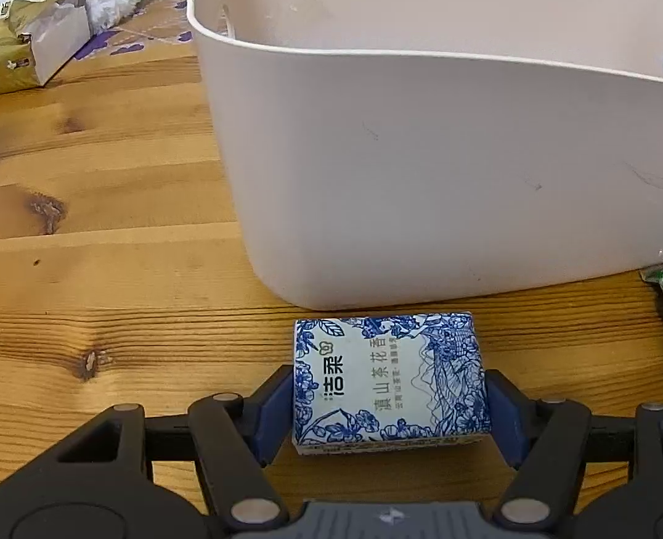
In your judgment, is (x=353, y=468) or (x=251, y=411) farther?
(x=353, y=468)

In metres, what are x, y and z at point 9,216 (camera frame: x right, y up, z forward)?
(-0.197, 0.031, 0.227)

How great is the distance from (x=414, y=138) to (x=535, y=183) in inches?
1.77

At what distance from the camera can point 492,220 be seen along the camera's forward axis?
139 millimetres

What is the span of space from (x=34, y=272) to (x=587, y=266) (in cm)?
26.6

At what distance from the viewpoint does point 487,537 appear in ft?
0.171

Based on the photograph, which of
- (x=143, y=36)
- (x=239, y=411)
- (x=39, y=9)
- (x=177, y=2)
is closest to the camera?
(x=239, y=411)

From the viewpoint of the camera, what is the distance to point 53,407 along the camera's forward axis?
6.29 inches

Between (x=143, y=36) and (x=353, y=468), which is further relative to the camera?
(x=143, y=36)

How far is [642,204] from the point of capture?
143 millimetres

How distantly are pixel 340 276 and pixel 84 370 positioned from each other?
0.381ft

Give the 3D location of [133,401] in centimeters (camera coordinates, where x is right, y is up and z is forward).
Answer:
(-7.9, -5.1, 16.4)

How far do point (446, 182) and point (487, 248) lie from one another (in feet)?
0.136

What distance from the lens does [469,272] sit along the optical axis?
0.543 ft

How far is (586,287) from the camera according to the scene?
0.647 feet

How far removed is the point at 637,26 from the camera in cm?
24.9

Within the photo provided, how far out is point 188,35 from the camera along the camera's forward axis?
36.7 cm

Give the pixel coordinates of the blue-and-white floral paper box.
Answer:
(390, 382)
